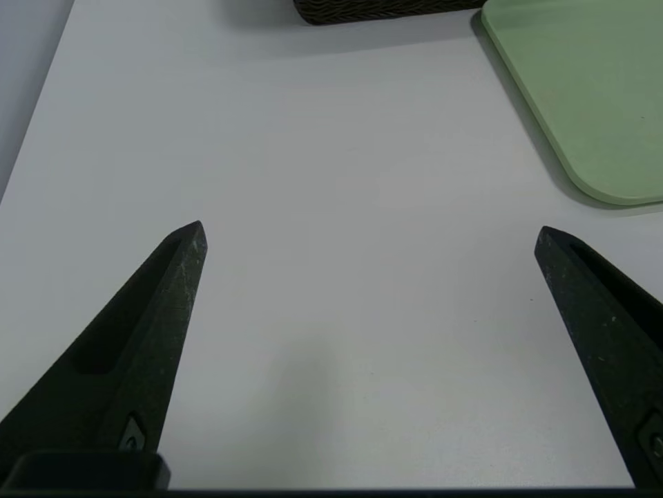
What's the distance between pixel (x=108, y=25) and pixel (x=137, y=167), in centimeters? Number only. 22.7
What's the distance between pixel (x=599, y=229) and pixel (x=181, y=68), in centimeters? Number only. 38.3
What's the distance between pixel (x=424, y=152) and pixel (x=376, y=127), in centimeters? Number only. 4.7
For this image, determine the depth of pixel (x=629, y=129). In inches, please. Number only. 13.5
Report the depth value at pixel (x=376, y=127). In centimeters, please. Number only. 36.5
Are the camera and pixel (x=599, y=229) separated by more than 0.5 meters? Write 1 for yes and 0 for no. 0
